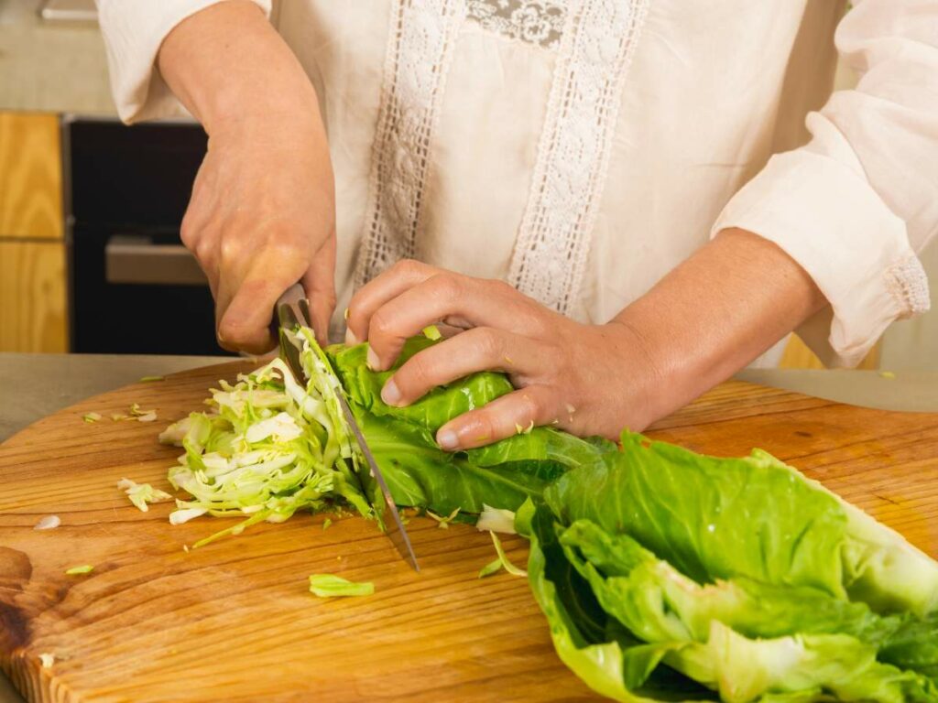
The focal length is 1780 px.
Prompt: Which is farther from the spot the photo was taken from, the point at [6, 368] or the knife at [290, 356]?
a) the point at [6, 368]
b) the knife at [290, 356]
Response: a

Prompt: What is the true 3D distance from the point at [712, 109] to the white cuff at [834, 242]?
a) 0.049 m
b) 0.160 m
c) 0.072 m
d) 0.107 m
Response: b

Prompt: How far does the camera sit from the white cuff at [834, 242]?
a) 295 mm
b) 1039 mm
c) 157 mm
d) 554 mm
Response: b

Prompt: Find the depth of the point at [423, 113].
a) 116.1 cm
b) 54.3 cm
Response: a

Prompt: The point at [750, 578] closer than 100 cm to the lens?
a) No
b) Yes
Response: b

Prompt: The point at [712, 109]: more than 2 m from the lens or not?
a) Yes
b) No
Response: b

